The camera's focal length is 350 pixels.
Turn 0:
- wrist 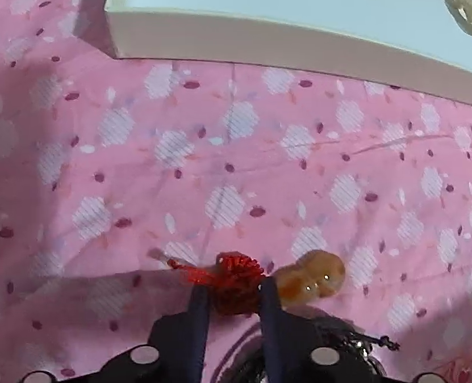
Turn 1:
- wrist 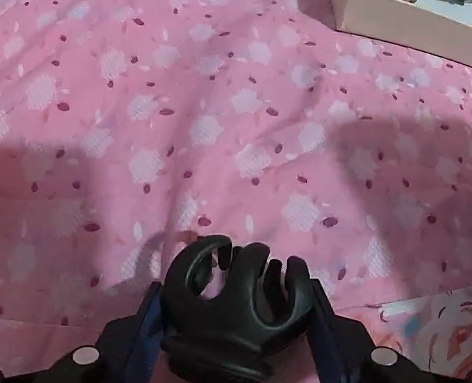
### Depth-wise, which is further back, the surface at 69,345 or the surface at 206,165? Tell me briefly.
I think the surface at 206,165.

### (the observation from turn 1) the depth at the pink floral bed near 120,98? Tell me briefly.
That's 16.5 cm.

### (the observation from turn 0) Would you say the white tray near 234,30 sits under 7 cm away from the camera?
No.

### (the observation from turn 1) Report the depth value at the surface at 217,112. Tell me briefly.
About 16.3 cm.

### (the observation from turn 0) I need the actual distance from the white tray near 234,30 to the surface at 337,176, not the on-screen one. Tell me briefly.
The distance is about 7.5 cm.

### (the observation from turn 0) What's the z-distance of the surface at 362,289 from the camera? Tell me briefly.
Roughly 13.9 cm from the viewpoint.

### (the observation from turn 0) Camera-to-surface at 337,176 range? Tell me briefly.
That's 14.8 cm.

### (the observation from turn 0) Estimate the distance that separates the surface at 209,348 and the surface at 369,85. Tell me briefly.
Straight line: 14.3 cm.

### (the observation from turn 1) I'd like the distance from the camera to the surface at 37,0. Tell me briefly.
19.7 cm, roughly.

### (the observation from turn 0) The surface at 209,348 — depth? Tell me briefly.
Close to 12.3 cm.

